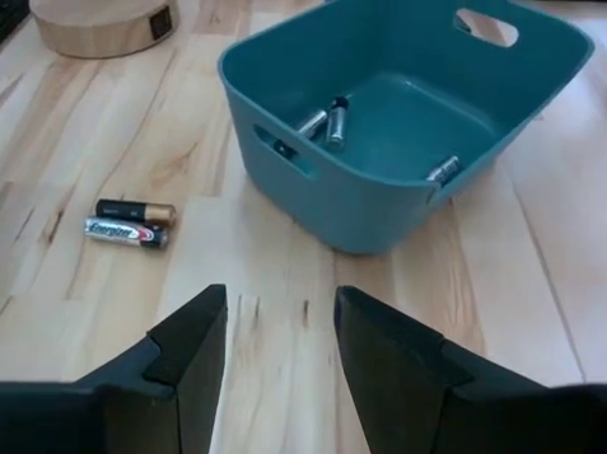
How far does the arm still need to advance before the fingertips are even with the Duracell battery at pixel [146, 214]? Measure in inches. Round it. Tell me briefly.
Around 6 in forward.
How much do the fingers need to go left or right to get in line with the Duracell battery at pixel [146, 214]? Measure in inches. Round it. Tell me briefly.
Around 3 in left.
Fingertips: closer than 3.5 in to the silver-and-black cylindrical battery at pixel [116, 230]?
No.
